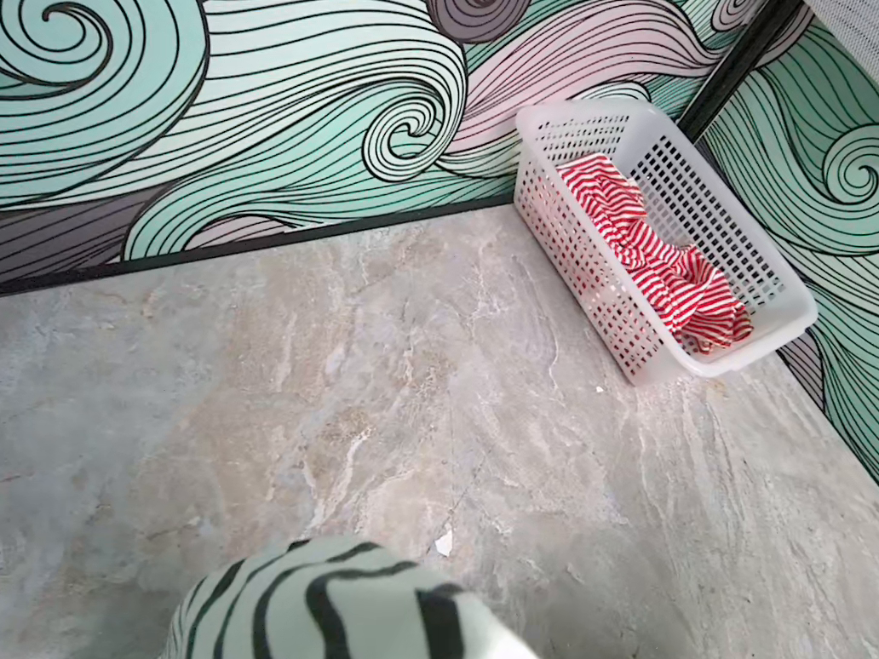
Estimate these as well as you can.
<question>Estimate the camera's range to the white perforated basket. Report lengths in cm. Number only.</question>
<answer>66.2</answer>
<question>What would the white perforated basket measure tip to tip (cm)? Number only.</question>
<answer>33.9</answer>
